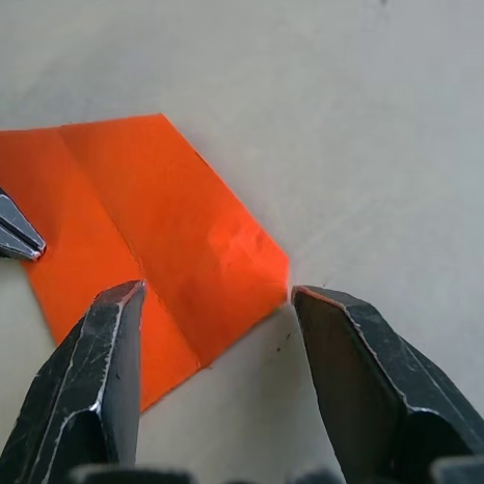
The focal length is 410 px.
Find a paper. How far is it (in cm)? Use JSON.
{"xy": [126, 205], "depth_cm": 14.0}
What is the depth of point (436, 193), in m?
0.115
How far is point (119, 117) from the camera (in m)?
0.160
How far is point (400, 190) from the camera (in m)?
0.118
